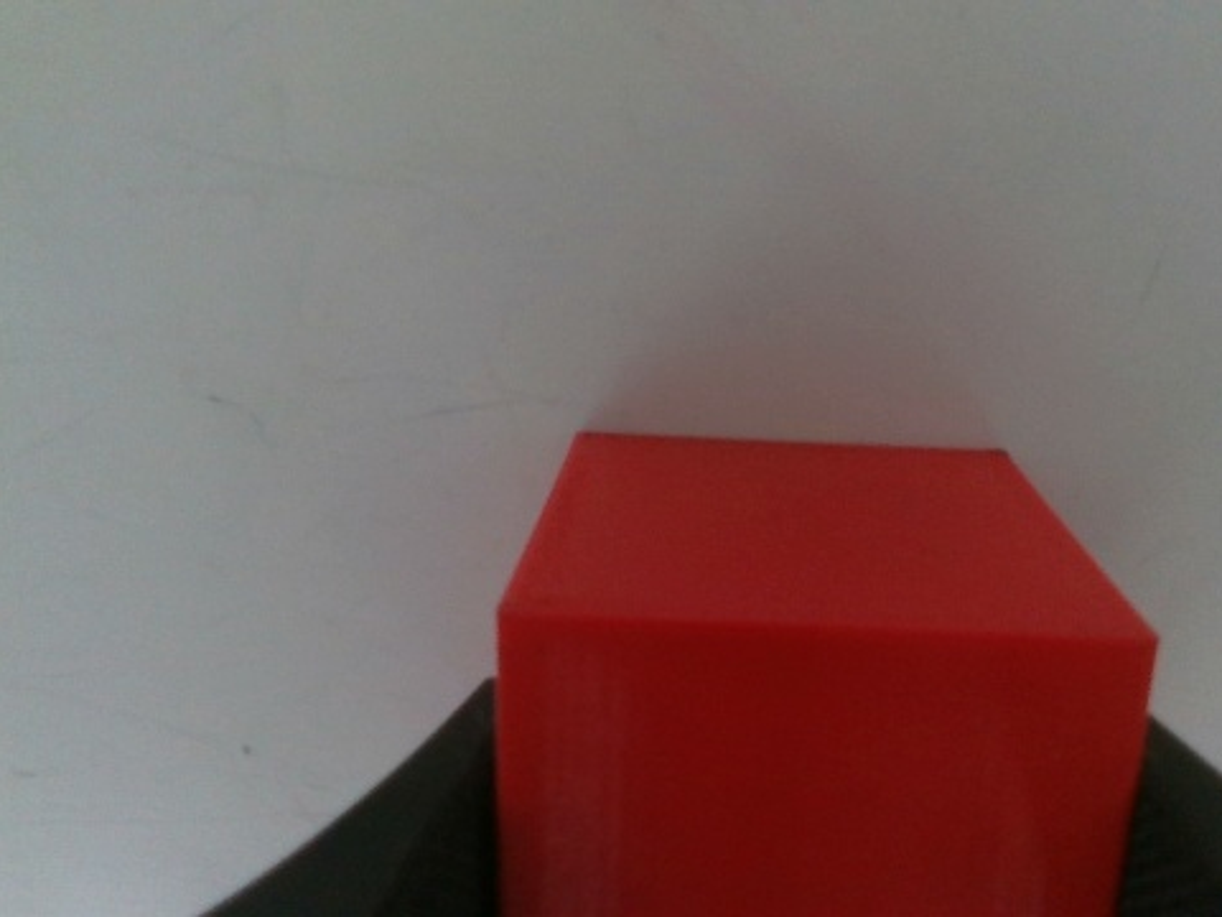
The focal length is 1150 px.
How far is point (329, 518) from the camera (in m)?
0.134
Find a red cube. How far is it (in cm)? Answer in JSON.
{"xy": [815, 676], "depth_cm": 8.5}
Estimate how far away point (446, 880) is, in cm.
8.2
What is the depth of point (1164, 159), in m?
0.124
